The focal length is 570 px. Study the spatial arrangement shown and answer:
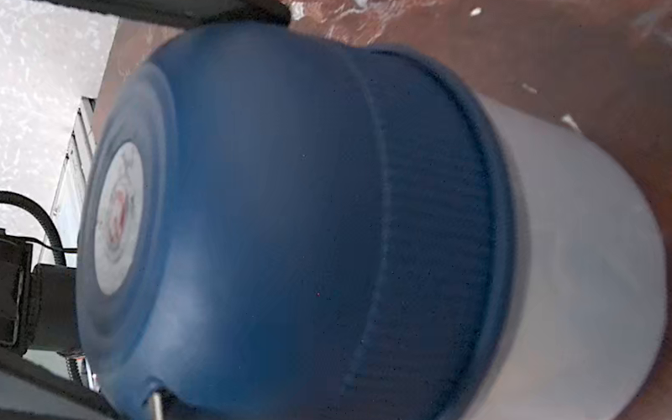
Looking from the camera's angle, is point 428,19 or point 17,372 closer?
point 17,372

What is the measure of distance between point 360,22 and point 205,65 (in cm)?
15.9

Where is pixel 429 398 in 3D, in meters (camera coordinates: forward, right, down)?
(0.107, 0.014, 0.030)

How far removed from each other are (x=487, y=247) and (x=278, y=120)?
4.1cm

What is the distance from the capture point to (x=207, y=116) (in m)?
0.092

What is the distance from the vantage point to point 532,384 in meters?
0.123

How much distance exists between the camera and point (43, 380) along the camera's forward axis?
0.382 feet

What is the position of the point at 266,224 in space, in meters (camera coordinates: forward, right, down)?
(0.089, -0.011, 0.002)

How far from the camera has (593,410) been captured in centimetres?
14.2

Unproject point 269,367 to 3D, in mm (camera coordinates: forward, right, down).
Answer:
(92, -11, 24)

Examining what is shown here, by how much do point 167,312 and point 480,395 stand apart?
0.057 metres

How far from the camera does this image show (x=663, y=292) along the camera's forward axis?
147 mm

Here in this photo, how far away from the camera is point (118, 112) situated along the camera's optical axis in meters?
0.117

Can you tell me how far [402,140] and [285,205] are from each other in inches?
0.93

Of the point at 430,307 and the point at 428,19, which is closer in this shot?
the point at 430,307

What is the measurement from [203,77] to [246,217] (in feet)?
0.082

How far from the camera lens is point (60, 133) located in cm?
65.5

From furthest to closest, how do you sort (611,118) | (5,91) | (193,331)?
(5,91), (611,118), (193,331)

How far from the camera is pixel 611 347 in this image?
0.136m

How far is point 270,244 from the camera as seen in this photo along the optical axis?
0.089 metres

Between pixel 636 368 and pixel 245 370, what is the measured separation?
9.1cm

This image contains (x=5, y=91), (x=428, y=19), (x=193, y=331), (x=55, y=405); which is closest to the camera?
(x=193, y=331)
